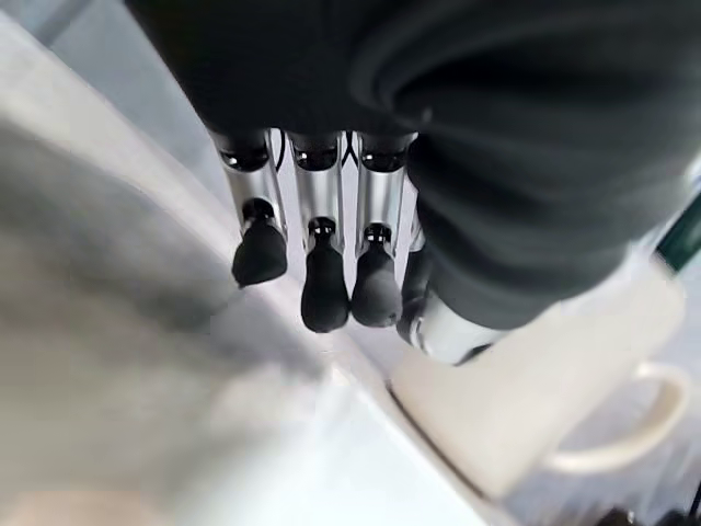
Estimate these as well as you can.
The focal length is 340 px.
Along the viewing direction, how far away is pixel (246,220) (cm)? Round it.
~13cm
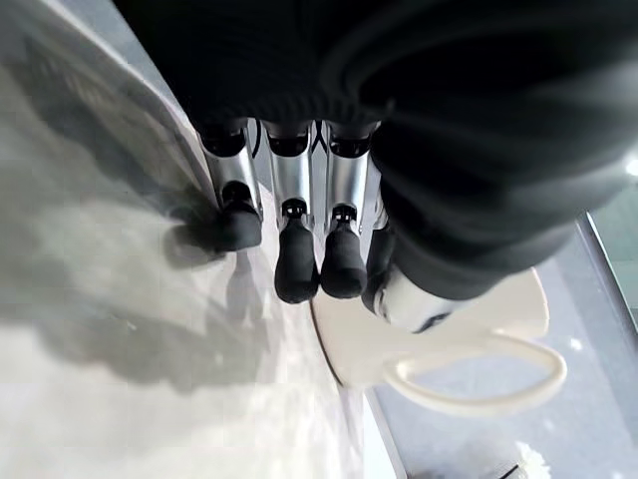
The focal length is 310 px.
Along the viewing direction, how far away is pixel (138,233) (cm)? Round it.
~8cm
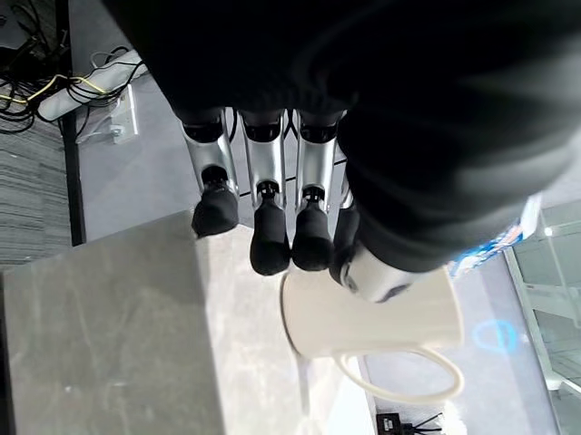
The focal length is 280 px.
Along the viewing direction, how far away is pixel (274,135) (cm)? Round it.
~14cm
